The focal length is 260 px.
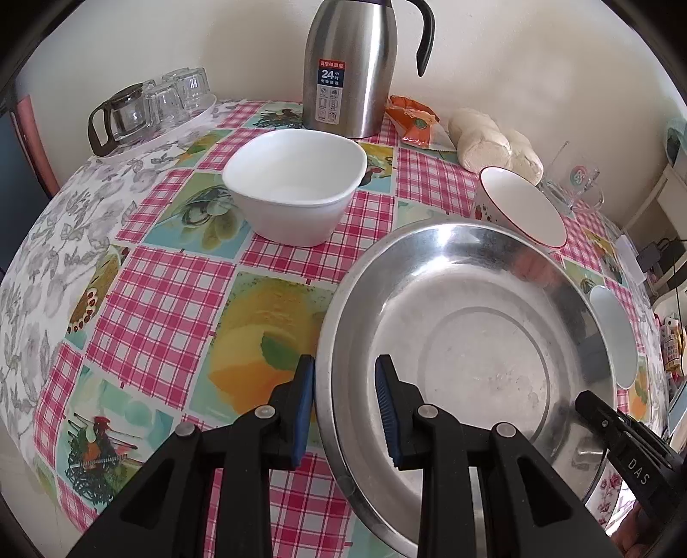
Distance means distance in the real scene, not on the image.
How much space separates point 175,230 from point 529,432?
347mm

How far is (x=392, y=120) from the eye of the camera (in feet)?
1.12

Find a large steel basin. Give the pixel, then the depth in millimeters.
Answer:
(464, 326), 167 millimeters

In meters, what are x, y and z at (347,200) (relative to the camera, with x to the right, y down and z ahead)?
(0.004, -0.067, 0.180)

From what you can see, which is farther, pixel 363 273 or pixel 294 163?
pixel 294 163

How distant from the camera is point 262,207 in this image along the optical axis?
6.64 inches

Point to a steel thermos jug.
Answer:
[350,65]

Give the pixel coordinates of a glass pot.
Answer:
(129, 114)

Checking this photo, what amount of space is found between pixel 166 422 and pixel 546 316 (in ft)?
0.98

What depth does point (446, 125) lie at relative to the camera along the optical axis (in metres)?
0.41

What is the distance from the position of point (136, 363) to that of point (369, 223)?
0.779 ft

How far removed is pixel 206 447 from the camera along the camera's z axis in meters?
0.06

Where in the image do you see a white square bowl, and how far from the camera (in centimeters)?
[296,189], 25.5 centimeters

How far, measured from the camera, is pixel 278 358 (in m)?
0.17

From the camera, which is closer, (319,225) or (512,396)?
(512,396)

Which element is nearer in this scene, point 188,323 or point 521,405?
point 521,405

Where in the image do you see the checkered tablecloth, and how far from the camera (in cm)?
(172,301), 18.2 cm

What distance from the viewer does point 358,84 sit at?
259 mm

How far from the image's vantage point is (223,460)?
0.06 meters

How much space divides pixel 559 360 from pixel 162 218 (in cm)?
39.7

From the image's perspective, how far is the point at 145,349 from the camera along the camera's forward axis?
0.16m

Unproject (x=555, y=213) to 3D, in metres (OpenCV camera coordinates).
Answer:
(0.236, -0.091, 0.211)
